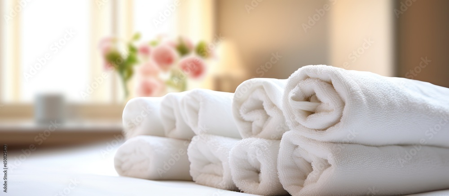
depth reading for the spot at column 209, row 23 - 3.0 meters
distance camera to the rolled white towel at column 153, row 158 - 1.4 meters
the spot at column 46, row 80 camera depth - 2.8 meters
